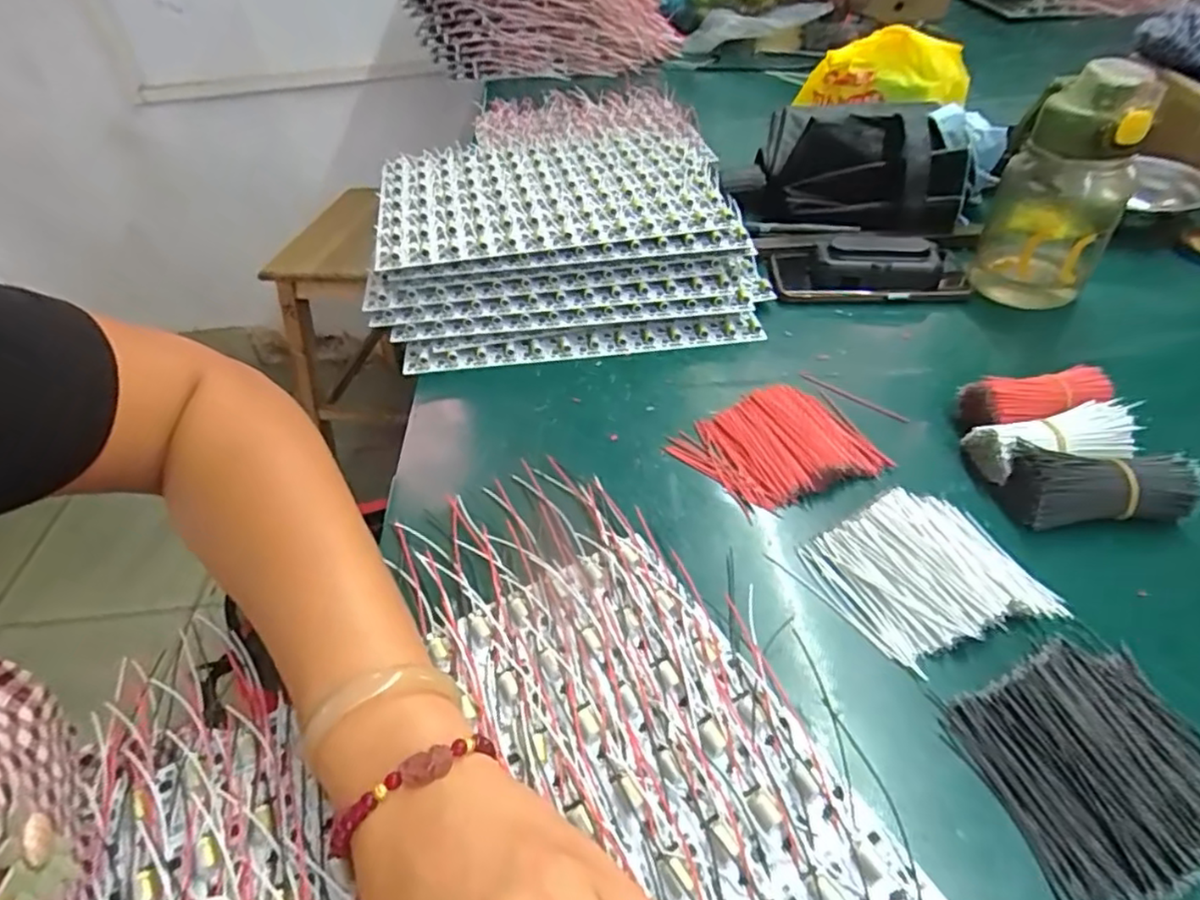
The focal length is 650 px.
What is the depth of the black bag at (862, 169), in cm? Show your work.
Edge pixels: (723, 177), (968, 182)
Actual size: about 24.3 cm
Size in the image = sqrt((968 - 723)^2 + (182 - 177)^2) = 245 px
Depth = focal length * actual size / size in the image = 650 * 24.3 / 245 = 64.5 cm
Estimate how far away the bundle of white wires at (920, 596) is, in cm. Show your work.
Edge pixels: (769, 557), (1072, 618)
Actual size: about 16.5 cm
Size in the image = sqrt((1072 - 769)^2 + (618 - 557)^2) = 309 px
Depth = focal length * actual size / size in the image = 650 * 16.5 / 309 = 34.7 cm
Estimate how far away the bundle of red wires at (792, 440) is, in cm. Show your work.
Edge pixels: (664, 447), (892, 466)
Actual size: about 15.1 cm
Size in the image = sqrt((892 - 664)^2 + (466 - 447)^2) = 229 px
Depth = focal length * actual size / size in the image = 650 * 15.1 / 229 = 42.9 cm
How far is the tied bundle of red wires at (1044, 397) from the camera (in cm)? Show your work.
Edge pixels: (955, 407), (1113, 383)
Actual size: about 10.6 cm
Size in the image = sqrt((1113 - 955)^2 + (407 - 383)^2) = 160 px
Depth = focal length * actual size / size in the image = 650 * 10.6 / 160 = 43.1 cm
